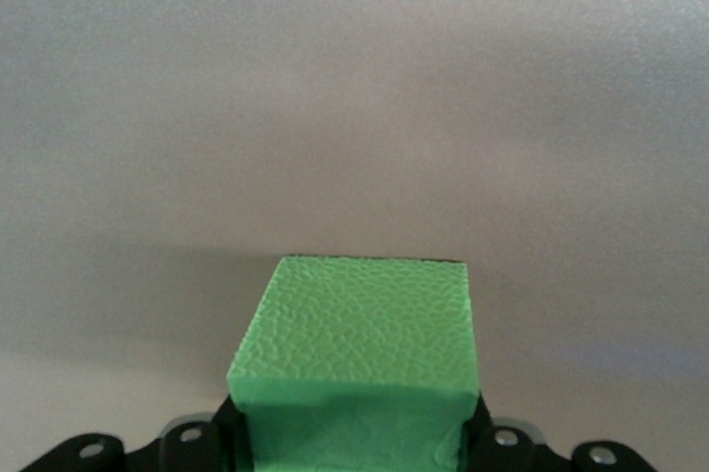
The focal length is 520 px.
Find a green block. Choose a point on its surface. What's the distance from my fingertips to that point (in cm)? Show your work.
Where the fingertips would meet: at (360, 405), depth ≈ 16.4 cm
Green block: at (354, 383), depth ≈ 11.9 cm
Ahead = object depth - fingertip depth = 11.9 - 16.4 = -4.5 cm
Right of the fingertips ≈ 0.2 cm
Down from the fingertips ≈ -2.2 cm
Straight-line distance = √(ahead² + right² + down²) = √((-4.5)² + 0.2² + (-2.2)²) = 5.0 cm
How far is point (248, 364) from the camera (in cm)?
12.2
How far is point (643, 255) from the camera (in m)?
0.169
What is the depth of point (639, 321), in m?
0.179
